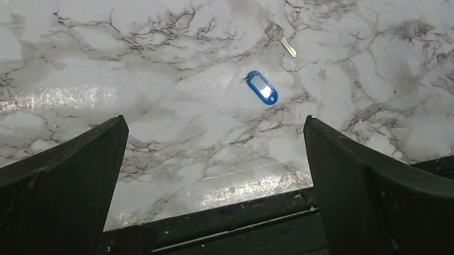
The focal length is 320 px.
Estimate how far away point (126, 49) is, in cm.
33.8
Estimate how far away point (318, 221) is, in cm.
38.5
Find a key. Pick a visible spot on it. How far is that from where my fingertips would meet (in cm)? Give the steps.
Where the fingertips would meet: pixel (214, 126), depth ≈ 14.9 cm
Key: pixel (273, 30), depth ≈ 40.7 cm
Forward = object depth - fingertip depth = 40.7 - 14.9 = 25.8 cm
Right of the fingertips ≈ 6.4 cm
Down from the fingertips ≈ -9.1 cm
Total distance = √(forward² + right² + down²) = √(25.8² + 6.4² + (-9.1)²) = 28.1 cm
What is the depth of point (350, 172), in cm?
9.6
